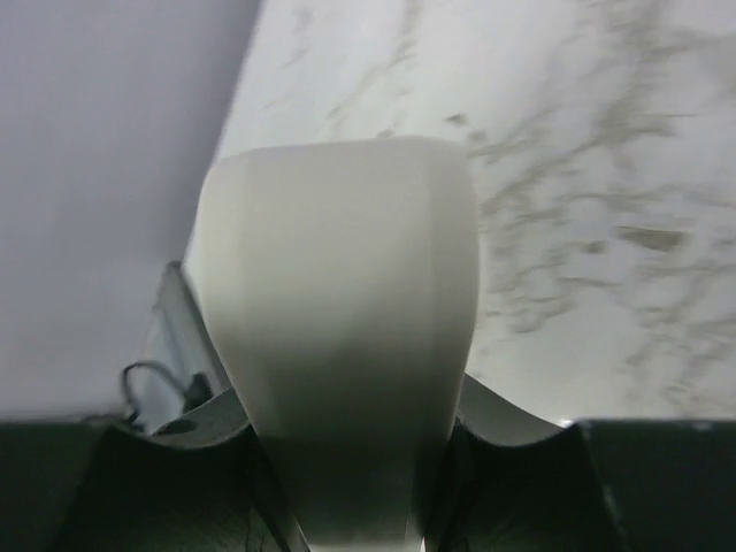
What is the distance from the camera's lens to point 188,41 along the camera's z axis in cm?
51.1

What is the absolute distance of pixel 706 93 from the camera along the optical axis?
16.7 centimetres

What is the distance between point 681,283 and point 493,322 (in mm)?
84

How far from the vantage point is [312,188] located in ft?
0.182

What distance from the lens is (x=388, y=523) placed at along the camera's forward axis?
0.300 feet

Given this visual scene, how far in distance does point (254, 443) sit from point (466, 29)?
0.267 m

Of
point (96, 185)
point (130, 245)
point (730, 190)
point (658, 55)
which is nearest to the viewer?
point (730, 190)

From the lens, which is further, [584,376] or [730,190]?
[584,376]

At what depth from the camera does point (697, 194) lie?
6.54 inches

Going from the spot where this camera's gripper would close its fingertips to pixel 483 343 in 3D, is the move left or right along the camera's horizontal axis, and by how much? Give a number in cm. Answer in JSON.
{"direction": "right", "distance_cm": 6.3}

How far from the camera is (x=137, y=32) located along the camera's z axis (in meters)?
0.483

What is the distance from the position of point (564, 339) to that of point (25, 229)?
609 mm

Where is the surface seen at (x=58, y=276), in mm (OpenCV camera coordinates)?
(-407, -1, 589)

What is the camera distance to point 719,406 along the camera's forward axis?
0.156m

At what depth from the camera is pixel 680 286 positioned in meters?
0.168

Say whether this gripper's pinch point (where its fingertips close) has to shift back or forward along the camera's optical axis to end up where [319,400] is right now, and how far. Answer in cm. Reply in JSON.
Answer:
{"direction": "back", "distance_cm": 8.5}

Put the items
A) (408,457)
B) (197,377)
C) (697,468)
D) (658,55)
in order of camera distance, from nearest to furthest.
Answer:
(697,468) → (408,457) → (658,55) → (197,377)

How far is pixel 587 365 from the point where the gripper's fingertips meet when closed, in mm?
107

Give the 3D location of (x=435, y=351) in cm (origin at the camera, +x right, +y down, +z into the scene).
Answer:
(0.9, 1.0, 6.0)

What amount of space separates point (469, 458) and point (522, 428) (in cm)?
1.3

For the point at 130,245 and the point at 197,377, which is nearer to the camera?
the point at 197,377

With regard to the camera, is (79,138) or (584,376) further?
(79,138)

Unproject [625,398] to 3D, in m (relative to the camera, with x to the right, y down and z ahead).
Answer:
(0.104, 0.049, 0.179)

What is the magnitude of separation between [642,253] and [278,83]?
0.370 meters

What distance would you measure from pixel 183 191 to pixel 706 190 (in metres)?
0.586

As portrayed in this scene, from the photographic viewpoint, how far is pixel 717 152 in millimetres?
163

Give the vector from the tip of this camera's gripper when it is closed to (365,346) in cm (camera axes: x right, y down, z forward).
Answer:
(0.2, -1.2, -9.0)
